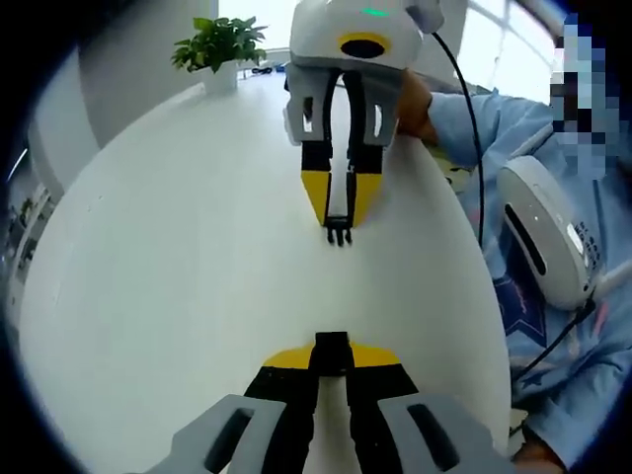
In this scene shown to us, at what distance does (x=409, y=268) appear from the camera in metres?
0.161

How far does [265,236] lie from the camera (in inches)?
6.81

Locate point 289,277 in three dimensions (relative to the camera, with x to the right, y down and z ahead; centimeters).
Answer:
(-2.6, 2.2, 15.2)

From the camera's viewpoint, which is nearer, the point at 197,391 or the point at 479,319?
the point at 197,391

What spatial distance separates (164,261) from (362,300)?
17.9 cm

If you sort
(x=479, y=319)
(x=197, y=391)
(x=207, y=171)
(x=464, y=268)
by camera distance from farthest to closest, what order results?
1. (x=207, y=171)
2. (x=464, y=268)
3. (x=479, y=319)
4. (x=197, y=391)

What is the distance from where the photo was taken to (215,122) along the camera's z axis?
340 millimetres

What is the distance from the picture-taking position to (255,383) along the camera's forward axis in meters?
0.065

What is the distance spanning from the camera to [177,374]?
101 millimetres

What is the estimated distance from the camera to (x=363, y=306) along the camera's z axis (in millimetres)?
142

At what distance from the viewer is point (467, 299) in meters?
0.145

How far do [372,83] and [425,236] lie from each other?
14.1 centimetres

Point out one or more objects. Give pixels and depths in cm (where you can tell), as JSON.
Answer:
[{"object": "buckle", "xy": [332, 353], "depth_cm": 11.5}, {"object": "white pot", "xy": [221, 79]}]

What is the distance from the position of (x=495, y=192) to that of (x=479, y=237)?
6.1cm

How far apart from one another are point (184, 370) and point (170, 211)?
0.562ft

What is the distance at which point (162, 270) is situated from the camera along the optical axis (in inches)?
5.80

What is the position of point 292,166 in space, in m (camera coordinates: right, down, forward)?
(-0.039, -0.097, 0.233)

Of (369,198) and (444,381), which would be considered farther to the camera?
(369,198)
